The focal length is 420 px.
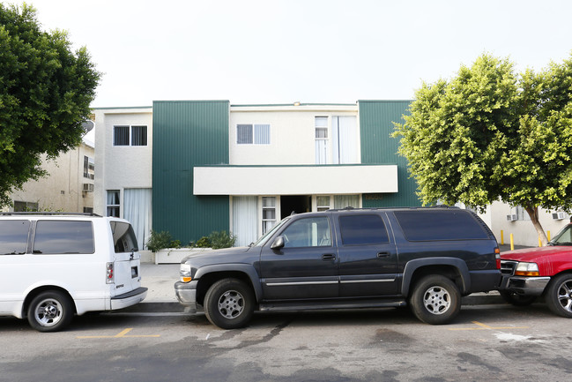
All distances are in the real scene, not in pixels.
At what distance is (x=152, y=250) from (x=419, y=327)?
11.8 meters

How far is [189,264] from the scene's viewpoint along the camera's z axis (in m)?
7.00

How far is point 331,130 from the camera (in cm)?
1781

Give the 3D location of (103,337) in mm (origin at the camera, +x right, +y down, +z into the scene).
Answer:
(-2838, 2276, 6609)

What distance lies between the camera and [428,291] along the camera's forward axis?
709 cm

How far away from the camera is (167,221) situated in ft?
55.7

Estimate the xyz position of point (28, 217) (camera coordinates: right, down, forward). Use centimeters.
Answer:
(-438, 45, 723)

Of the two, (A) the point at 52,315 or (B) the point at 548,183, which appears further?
(B) the point at 548,183

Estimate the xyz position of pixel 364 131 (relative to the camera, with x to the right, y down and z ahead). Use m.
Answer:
(3.22, -2.43, 17.45)

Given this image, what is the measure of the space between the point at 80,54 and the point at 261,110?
7010 mm

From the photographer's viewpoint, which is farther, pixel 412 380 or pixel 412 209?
pixel 412 209

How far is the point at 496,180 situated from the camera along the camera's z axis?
10.5 meters

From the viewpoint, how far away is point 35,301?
271 inches

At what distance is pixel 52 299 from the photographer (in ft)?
22.7

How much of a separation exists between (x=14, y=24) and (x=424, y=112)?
11633mm

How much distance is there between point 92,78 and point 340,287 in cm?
1070

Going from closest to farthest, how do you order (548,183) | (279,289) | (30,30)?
1. (279,289)
2. (548,183)
3. (30,30)

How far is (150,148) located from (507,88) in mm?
13252

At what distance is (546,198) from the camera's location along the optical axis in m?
10.2

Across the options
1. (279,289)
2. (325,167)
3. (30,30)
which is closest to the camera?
(279,289)

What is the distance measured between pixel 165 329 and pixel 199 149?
1097cm

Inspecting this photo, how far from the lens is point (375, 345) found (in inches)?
232

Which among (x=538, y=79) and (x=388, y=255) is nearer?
(x=388, y=255)
